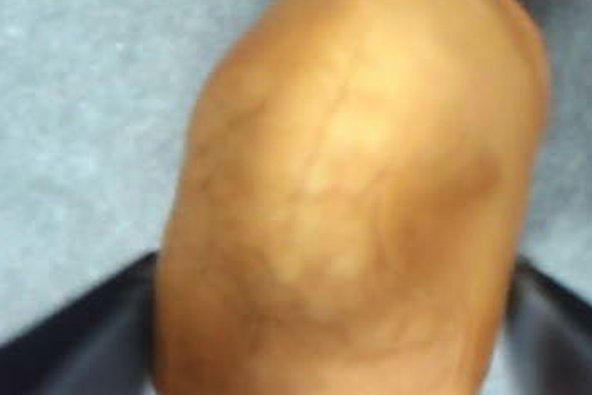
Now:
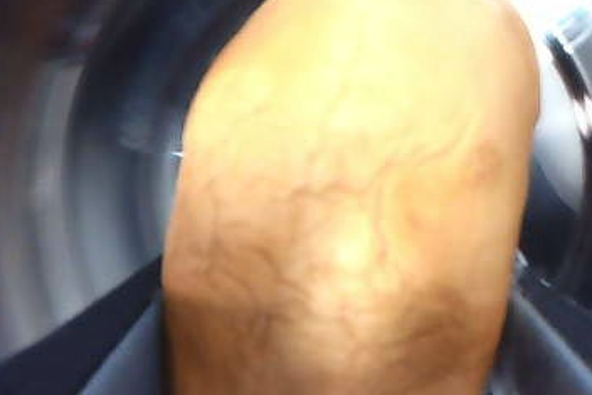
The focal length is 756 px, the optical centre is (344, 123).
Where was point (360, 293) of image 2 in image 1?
moved
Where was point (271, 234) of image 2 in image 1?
moved
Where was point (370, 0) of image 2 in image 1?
moved
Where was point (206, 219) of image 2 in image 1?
moved
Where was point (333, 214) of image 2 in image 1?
moved
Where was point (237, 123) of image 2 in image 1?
moved
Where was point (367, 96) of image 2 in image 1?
moved
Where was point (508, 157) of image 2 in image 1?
moved
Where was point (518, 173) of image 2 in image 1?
moved
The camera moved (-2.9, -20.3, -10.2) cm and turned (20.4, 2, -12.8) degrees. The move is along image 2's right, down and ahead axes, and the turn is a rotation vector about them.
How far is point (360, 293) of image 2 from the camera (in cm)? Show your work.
In image 1: it moved, so can't triangulate
Depth by eye ≈ 9.6 cm
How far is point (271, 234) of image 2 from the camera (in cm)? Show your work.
In image 1: it moved, so can't triangulate
Depth by eye ≈ 10.0 cm
